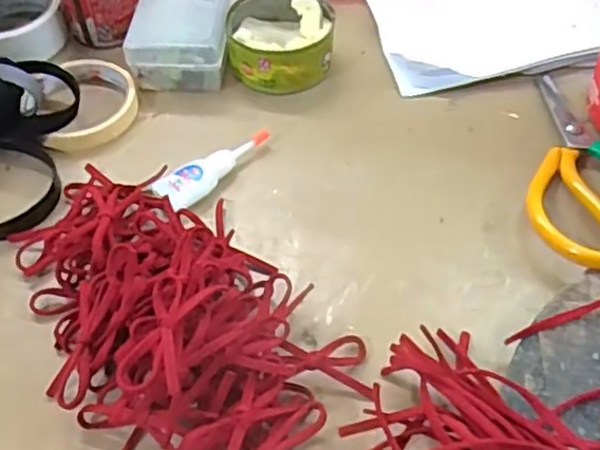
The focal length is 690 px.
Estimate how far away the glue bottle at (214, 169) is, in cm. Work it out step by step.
Endpoints: (151, 192), (270, 133)
Physical size: about 9.3 cm
Size in the image = sqrt((270 - 151)^2 + (192 - 133)^2) = 133 px
Depth = focal length * physical size / size in the image = 690 * 9.3 / 133 = 48.2 cm
